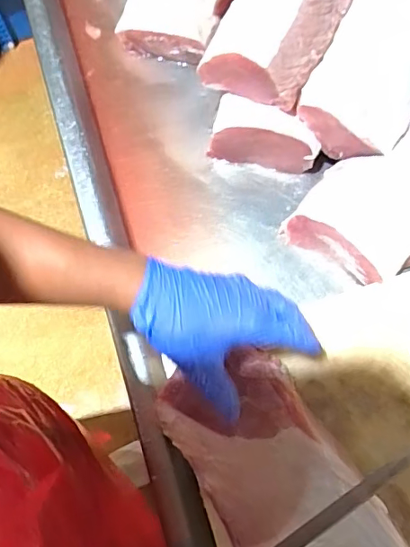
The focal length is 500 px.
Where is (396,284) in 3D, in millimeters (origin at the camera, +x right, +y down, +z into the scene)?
(204, 12, 526)

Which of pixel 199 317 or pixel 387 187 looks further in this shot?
pixel 387 187

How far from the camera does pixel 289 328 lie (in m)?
0.407

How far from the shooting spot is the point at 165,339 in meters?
0.364

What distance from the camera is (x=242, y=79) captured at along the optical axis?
0.523 m

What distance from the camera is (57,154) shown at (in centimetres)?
158.1

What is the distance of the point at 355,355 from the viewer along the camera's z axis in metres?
0.502

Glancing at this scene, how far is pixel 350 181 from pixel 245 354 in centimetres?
23.1

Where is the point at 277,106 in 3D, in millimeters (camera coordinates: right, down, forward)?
(77, -177, 536)

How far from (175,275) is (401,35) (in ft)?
1.275

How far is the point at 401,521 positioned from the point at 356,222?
299mm

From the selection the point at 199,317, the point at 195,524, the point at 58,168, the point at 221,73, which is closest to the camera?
the point at 199,317

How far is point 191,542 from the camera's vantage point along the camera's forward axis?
46.3 cm

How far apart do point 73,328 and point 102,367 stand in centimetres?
14.1

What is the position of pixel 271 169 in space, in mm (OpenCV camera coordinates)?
(79, -122, 593)

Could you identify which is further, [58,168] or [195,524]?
[58,168]

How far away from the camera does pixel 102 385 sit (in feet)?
4.462

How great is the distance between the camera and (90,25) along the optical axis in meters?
0.667

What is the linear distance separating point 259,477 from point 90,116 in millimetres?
458

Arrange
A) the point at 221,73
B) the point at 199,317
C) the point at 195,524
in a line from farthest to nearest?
the point at 221,73, the point at 195,524, the point at 199,317

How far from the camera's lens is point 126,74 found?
25.31 inches

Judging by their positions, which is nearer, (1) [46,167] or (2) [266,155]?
(2) [266,155]

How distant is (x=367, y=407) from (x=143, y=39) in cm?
49.5
